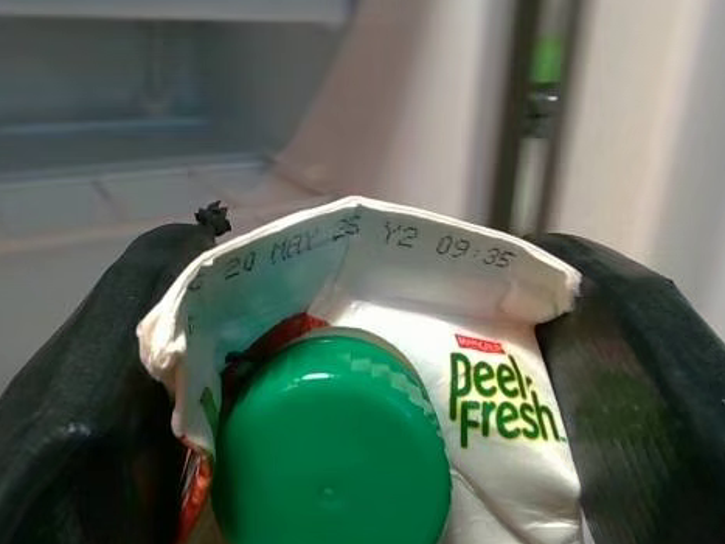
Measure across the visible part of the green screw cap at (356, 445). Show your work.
Physical span: about 2.4 cm
Endpoints: (218, 445), (444, 445)
Span in the image = 444 - 218 = 226 px
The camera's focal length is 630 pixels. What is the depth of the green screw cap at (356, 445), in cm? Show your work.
Distance = focal length * physical span / span in the image = 630 * 2.4 / 226 = 6.7 cm
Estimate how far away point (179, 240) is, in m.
0.08
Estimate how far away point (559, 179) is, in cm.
25.7
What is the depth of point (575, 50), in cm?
24.3
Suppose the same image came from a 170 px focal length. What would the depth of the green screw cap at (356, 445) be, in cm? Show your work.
Distance = focal length * physical span / span in the image = 170 * 2.4 / 226 = 1.8 cm
